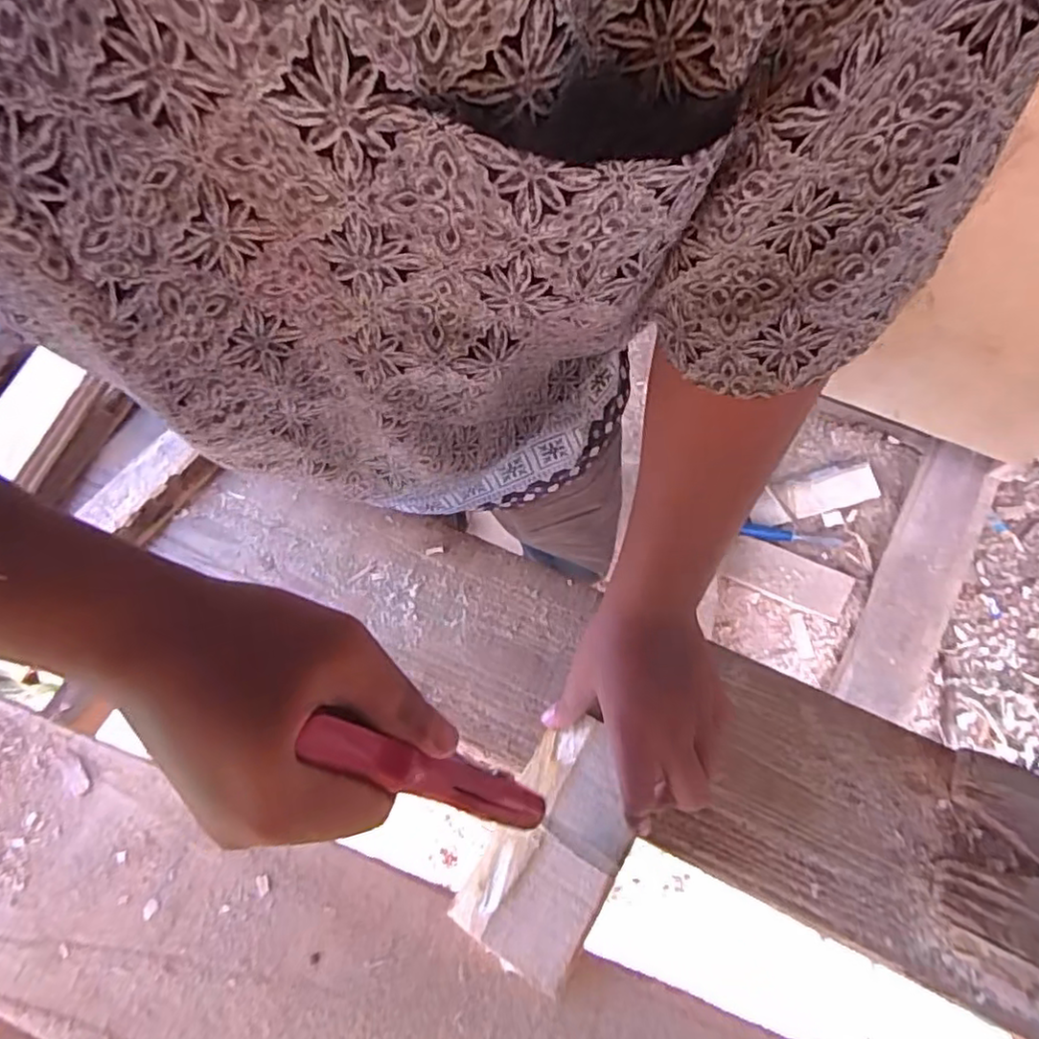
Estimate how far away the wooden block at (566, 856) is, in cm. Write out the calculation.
Edges: (603, 728), (486, 951)
Real size ≈ 17.8 cm
Size in pixels = sqrt((603 - 486)^2 + (951 - 728)^2) = 252 px
Focal length ≈ 650 px
Depth = focal length * real size / size in pixels = 650 * 17.8 / 252 = 45.9 cm
